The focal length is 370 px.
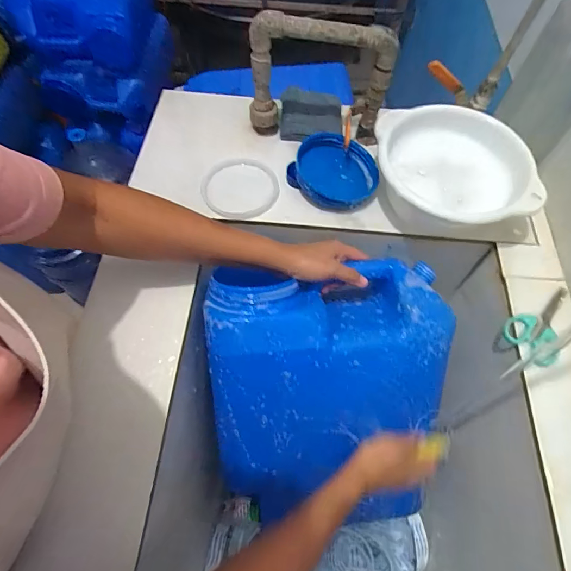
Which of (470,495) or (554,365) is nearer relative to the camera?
(554,365)

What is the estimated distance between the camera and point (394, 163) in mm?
525

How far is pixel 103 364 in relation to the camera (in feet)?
1.417

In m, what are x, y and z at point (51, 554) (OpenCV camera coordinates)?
(-0.206, 0.239, 0.328)

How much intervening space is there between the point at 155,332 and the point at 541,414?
468 millimetres

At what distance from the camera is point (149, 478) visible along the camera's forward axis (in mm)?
383

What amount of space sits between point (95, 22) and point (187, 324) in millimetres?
1069

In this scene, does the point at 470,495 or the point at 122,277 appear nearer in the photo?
the point at 122,277

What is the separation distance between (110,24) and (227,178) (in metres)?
0.837

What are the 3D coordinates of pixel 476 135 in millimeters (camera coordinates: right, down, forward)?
(278, -218, 526)

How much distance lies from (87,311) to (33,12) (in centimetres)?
109.3

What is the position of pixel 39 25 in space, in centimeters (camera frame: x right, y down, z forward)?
(-68.9, -72.9, 106.5)

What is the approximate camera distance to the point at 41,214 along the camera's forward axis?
1.002ft

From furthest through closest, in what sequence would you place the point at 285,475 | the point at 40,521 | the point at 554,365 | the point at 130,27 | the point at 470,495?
the point at 130,27, the point at 470,495, the point at 285,475, the point at 554,365, the point at 40,521

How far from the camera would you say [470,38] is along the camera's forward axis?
1134 mm

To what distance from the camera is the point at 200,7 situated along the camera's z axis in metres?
1.580

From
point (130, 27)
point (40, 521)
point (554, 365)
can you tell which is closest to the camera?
point (40, 521)

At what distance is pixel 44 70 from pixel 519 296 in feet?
4.676

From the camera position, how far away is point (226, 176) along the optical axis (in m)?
0.577

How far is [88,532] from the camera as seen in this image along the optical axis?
1.134ft

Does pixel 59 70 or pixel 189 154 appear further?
pixel 59 70

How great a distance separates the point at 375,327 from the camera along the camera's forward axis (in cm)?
46.6

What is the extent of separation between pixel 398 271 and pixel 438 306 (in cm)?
6.8
